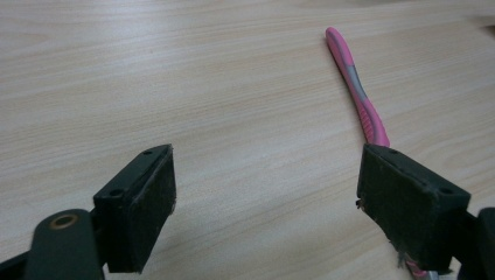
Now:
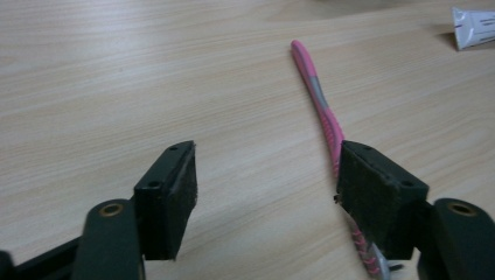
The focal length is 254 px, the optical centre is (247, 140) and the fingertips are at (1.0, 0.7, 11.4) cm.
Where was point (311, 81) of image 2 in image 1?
[347, 70]
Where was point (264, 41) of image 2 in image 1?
[297, 28]
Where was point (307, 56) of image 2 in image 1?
[344, 44]
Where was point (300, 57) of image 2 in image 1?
[336, 45]
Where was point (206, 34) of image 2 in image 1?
[235, 19]
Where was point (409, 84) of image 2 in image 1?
[451, 78]
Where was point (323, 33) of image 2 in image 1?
[359, 21]
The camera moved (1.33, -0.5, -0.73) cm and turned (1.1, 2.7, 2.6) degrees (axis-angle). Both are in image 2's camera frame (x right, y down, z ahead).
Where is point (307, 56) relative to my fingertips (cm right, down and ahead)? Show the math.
In image 1: (344, 44)
Lens distortion: small
Without the rotation = (344, 44) rotated by (-1.1, -2.7, -2.6) degrees = (326, 47)
Shift in x = 326 - 307 = 19 px
Pixels from centre = 326 - 247 = 79 px
Depth = (focal length * move right - pixels from centre * move ahead) / shift = (254 * 1.33 - 79 * (-0.73)) / 19 = (337.82 - (-57.67)) / 19 = 395.49 / 19 = 20.8 cm
Right of the camera = (x - centre x) * depth / focal length = (307 - 247) * 20.8 / 254 = 4.9 cm
Down from the camera = (y - centre y) * depth / focal length = (56 - 140) * 20.8 / 254 = -6.9 cm
Offset = (right, down, depth) - fingertips = (4.9, -6.9, 20.8) - (1.0, 0.7, 11.4) = (3.9, -7.6, 9.4) cm
Between the fingers? no
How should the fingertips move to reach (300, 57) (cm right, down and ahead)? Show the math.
In image 1: (336, 45)
Lens distortion: small
Without the rotation = (336, 45) rotated by (-1.1, -2.7, -2.6) degrees = (318, 48)
Shift in x = 318 - 300 = 18 px
Pixels from centre = 318 - 247 = 71 px
Depth = (focal length * move right - pixels from centre * move ahead) / shift = (254 * 1.33 - 71 * (-0.73)) / 18 = (337.82 - (-51.83)) / 18 = 389.65 / 18 = 21.6 cm
Right of the camera = (x - centre x) * depth / focal length = (300 - 247) * 21.6 / 254 = 4.5 cm
Down from the camera = (y - centre y) * depth / focal length = (57 - 140) * 21.6 / 254 = -7.1 cm
Offset = (right, down, depth) - fingertips = (4.5, -7.1, 21.6) - (1.0, 0.7, 11.4) = (3.5, -7.8, 10.2) cm
Between the fingers? no
